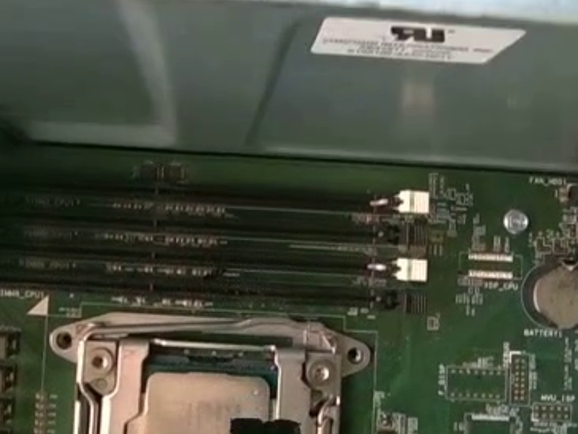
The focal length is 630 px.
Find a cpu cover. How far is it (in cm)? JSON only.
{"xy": [102, 374], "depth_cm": 19.7}
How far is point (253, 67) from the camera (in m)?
0.118
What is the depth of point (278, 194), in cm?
20.6
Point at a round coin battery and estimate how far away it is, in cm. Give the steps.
Pixel: (559, 291)
Opposite edges: (558, 259), (558, 328)
Apparent size = 328 − 259 = 69 px
Real size ≈ 2.2 cm
Distance from the camera = focal length × real size / apparent size = 630 × 2.2 / 69 = 20.1 cm
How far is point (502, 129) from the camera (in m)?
0.157
